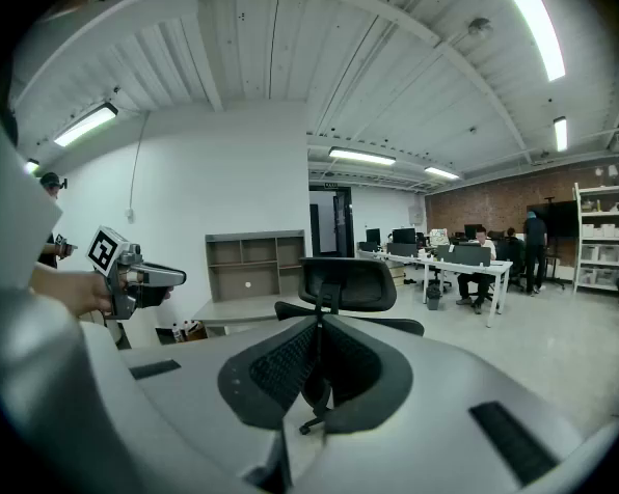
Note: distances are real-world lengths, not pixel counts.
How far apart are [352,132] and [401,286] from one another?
3.304 metres

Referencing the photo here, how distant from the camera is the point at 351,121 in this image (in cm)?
192.9

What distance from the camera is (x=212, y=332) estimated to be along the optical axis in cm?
111.7

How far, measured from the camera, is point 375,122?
1.908m

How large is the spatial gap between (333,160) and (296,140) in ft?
5.372

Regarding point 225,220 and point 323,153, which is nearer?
point 225,220

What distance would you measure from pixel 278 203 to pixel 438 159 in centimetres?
396.1

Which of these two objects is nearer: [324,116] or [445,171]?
[324,116]

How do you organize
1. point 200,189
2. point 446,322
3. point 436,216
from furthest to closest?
point 436,216 → point 446,322 → point 200,189

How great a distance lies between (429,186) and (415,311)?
14.510ft

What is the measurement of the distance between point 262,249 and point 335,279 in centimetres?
113.1

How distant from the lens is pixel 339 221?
5113mm

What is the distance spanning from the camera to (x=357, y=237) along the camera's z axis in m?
4.727

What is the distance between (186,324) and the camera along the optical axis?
1.303 meters

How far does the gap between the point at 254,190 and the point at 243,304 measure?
3.539 feet

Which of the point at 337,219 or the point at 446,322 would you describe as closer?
the point at 446,322

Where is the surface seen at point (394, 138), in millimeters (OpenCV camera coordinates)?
(1531, -1976, 2272)

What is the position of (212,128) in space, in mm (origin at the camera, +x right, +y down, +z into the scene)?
(-1076, -1278, 1303)

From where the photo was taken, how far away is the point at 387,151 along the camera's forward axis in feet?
8.693

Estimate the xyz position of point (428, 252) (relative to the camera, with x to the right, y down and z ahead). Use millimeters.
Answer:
(2031, 115, 2289)

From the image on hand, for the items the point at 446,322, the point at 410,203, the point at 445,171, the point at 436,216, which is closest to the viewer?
the point at 446,322

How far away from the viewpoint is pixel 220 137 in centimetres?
133.5

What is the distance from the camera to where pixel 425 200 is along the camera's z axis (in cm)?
455.0
